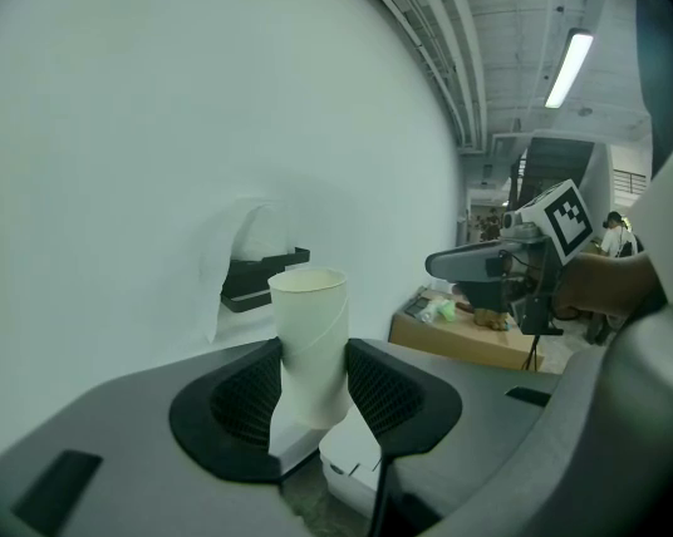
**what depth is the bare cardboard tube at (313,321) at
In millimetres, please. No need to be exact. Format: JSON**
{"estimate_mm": 90}

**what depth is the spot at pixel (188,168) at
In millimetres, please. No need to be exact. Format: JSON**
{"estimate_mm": 225}

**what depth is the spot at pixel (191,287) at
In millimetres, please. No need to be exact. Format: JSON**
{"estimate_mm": 270}

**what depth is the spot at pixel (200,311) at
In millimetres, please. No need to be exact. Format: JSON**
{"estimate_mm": 288}

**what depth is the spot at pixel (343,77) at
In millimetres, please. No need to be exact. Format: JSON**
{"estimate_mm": 448}

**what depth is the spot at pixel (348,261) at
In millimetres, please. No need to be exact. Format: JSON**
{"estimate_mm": 623}

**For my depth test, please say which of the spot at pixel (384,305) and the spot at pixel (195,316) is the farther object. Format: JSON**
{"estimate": "spot at pixel (384,305)"}

